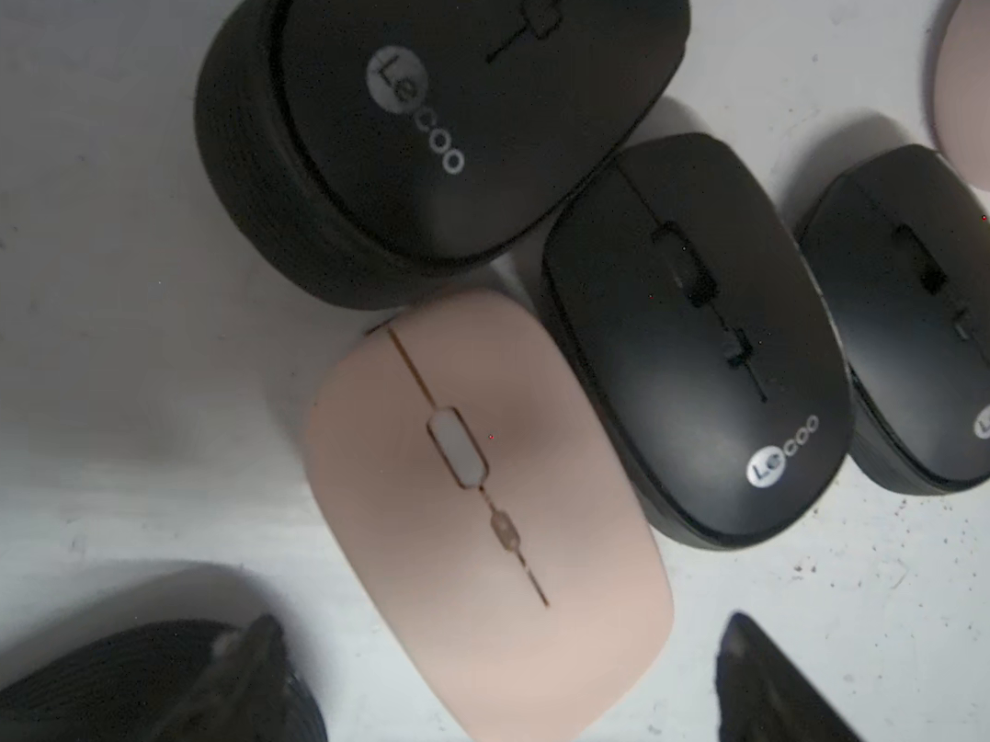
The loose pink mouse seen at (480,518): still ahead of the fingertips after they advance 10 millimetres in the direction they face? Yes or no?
Yes.
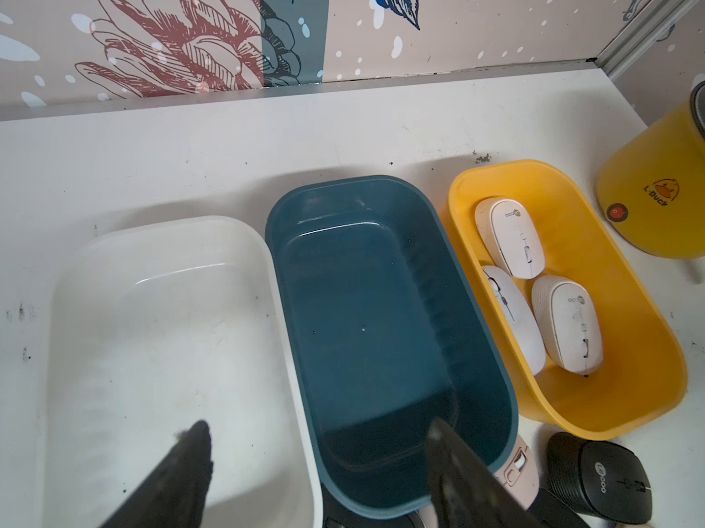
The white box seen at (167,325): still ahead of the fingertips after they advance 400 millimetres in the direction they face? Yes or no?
No.
